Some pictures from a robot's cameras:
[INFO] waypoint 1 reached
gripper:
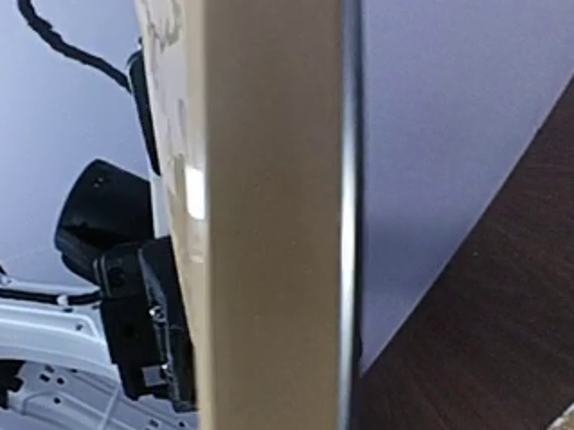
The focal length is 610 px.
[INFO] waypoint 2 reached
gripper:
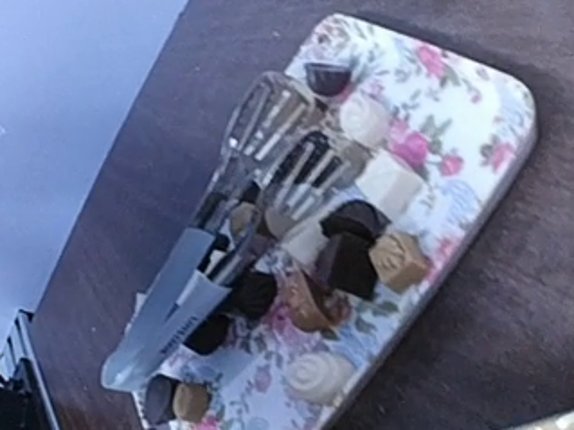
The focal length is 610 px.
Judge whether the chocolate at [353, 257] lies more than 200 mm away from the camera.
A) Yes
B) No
A
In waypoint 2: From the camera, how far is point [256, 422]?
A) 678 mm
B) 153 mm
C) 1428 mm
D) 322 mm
D
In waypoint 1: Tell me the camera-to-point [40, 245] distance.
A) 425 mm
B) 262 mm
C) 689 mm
C
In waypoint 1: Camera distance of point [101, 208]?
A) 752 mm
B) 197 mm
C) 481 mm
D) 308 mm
D
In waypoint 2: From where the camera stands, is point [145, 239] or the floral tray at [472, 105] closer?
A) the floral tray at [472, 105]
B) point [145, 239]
A
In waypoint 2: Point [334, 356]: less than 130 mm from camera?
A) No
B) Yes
A
